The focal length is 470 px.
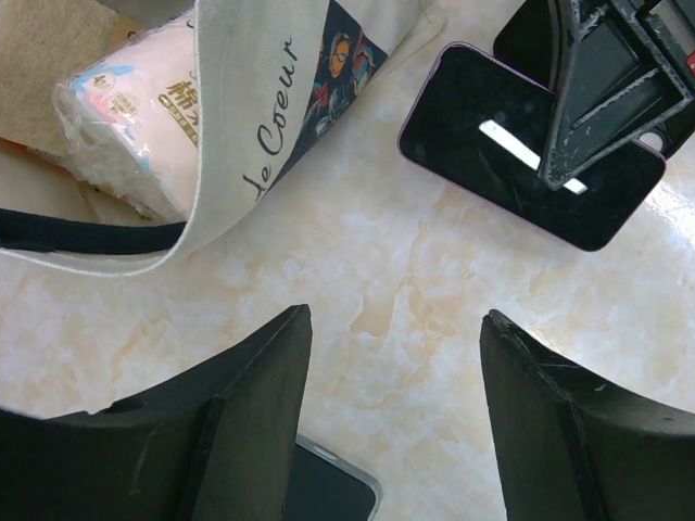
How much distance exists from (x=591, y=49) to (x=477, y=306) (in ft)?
0.60

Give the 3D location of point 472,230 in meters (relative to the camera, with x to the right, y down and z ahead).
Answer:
(0.094, -0.022, 0.343)

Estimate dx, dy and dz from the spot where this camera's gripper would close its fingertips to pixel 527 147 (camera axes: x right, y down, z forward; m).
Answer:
(0.088, -0.084, 0.110)

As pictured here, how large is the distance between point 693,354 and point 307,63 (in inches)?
11.89

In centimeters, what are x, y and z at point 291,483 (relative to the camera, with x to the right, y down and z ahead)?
(-4.2, 17.0, 36.0)

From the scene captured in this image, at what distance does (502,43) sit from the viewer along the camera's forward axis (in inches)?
13.55

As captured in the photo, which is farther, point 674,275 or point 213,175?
point 674,275

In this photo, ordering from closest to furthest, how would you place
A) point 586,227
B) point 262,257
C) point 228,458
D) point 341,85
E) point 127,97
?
1. point 228,458
2. point 127,97
3. point 586,227
4. point 341,85
5. point 262,257

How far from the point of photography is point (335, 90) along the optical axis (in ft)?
0.93

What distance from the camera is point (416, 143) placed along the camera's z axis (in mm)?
271

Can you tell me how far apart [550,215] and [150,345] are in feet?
1.12

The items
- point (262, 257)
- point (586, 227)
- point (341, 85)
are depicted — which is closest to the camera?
point (586, 227)

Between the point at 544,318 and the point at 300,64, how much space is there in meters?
0.23

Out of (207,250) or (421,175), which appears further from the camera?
(207,250)

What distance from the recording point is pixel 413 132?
269 millimetres

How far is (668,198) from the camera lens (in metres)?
0.30

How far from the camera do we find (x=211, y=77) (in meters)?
0.17

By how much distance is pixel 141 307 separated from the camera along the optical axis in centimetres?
42.7

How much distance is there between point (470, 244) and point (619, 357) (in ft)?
0.42

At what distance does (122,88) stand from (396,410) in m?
0.27

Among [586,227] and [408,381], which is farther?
[408,381]

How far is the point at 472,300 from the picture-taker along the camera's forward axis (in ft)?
1.11

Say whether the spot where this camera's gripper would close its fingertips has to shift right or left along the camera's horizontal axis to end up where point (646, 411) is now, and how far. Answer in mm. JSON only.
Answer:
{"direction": "right", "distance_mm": 32}

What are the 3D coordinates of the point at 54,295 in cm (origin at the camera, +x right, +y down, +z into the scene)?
(-27.0, 3.3, 45.8)

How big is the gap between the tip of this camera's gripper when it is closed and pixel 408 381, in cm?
21.5

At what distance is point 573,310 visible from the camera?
316 mm

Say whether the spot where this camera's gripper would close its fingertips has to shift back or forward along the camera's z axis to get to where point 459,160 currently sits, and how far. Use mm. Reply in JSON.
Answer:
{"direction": "forward", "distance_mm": 121}
